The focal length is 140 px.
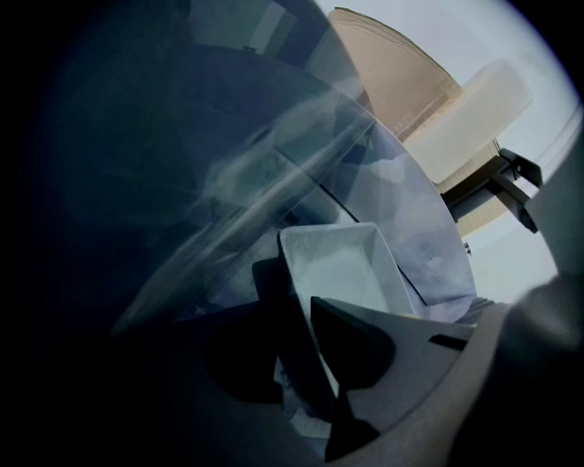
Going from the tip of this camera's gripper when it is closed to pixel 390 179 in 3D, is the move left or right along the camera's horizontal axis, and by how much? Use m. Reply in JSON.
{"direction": "right", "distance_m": 0.126}

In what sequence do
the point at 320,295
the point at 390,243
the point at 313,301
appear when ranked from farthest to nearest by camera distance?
1. the point at 390,243
2. the point at 320,295
3. the point at 313,301

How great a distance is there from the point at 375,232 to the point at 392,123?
243mm

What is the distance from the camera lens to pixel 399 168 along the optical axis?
14.8cm

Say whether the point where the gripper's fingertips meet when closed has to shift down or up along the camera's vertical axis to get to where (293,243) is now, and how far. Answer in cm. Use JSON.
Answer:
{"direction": "up", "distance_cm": 4.4}

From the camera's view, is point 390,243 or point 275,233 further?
point 390,243

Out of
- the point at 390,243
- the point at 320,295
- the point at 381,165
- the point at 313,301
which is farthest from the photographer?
the point at 390,243

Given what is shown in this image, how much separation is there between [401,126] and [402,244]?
0.245 metres

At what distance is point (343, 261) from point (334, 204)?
0.105 m

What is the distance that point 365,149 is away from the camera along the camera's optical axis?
0.159 metres

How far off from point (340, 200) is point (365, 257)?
0.104 m

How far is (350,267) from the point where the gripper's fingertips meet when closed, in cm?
8.7

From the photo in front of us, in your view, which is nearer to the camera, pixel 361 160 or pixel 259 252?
pixel 259 252

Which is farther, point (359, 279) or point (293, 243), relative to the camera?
point (359, 279)

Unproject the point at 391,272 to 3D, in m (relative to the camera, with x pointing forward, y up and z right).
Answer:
(0.166, -0.057, 0.135)

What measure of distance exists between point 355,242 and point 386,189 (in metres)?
0.092

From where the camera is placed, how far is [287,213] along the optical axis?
6.55 inches

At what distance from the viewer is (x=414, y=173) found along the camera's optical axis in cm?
14.0

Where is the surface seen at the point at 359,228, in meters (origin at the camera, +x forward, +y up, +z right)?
(0.160, 0.004, 0.079)

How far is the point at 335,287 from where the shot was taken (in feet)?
0.467

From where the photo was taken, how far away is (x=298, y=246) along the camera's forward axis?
0.117 meters

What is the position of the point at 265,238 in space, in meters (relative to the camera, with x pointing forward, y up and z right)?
(0.141, -0.007, -0.030)

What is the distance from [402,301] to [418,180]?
0.545 feet

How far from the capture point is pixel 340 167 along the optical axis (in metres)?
0.193

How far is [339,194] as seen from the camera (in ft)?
0.728

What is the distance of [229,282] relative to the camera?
110 millimetres

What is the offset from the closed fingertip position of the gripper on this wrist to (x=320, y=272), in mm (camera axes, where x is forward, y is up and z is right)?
(33, 10, 20)
